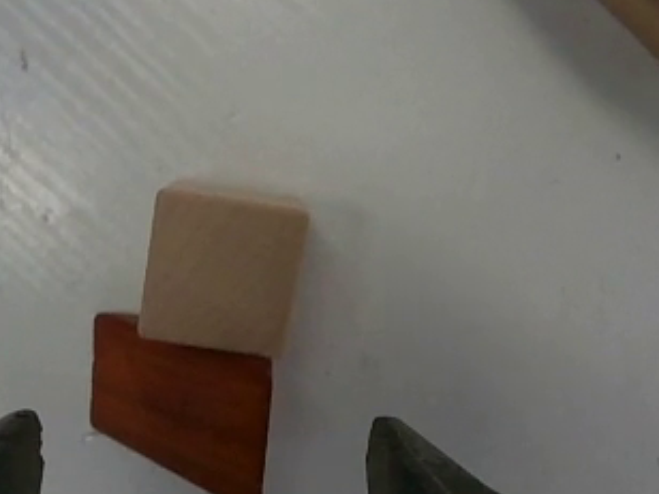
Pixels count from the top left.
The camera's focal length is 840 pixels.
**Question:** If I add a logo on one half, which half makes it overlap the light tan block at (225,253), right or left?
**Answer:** left

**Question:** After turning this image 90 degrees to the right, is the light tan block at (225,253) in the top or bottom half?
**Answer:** top

